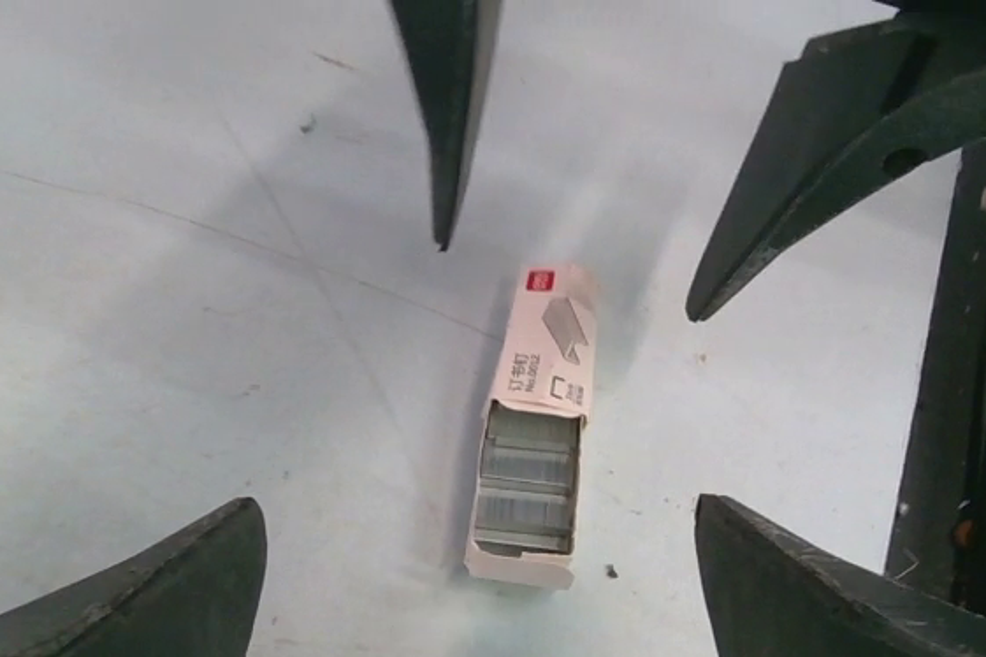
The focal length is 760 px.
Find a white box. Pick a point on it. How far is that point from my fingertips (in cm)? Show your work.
Where the fingertips would meet: pixel (481, 514), depth ~ 14.9 cm
White box: pixel (524, 517), depth ~ 20.9 cm
Forward = object depth - fingertip depth = 20.9 - 14.9 = 6.0 cm
Right of the fingertips ~ 1.1 cm
Down from the fingertips ~ 0.8 cm
Total distance = sqrt(forward**2 + right**2 + down**2) = sqrt(6.0**2 + 1.1**2 + 0.8**2) = 6.2 cm
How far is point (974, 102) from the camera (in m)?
0.132
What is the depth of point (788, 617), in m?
0.105
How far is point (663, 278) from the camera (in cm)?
27.5
